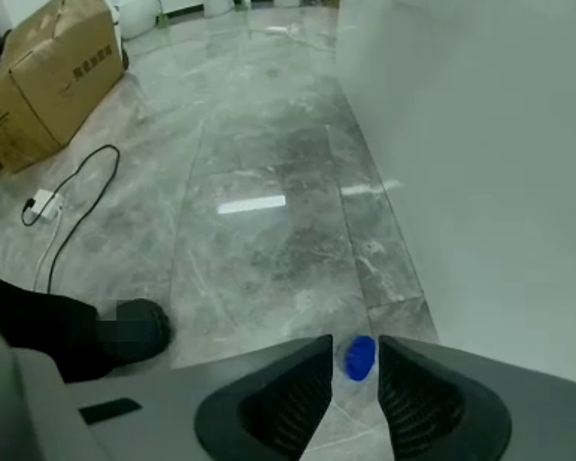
**What's the depth of the grey marble floor at (270, 197) in this frame in inches? Number only.**
22.4

**Need the farther of the spot at pixel (343, 140) and the spot at pixel (384, 94) from the camera.**
spot at pixel (343, 140)

**Of the spot at pixel (423, 257) and the spot at pixel (567, 233), which sits deeper in the scene?**
spot at pixel (423, 257)

**Estimate the true distance between the grey marble floor at (270, 197) and the spot at pixel (391, 158). [inches] Number only.**
12.1

**Say the depth of the spot at pixel (391, 158). [inches] Number only.**
18.4

